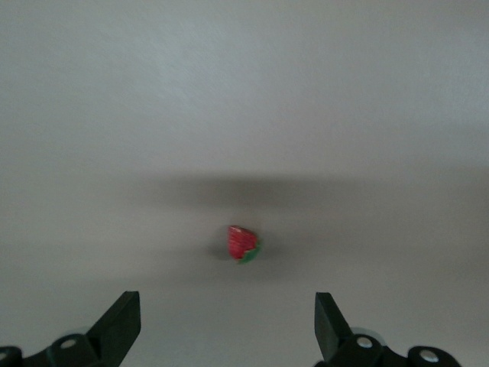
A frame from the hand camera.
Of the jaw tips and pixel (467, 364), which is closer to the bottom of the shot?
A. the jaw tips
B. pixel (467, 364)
B
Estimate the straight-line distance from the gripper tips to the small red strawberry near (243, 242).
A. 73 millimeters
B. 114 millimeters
B
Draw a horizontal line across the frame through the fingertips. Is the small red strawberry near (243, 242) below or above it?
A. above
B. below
A
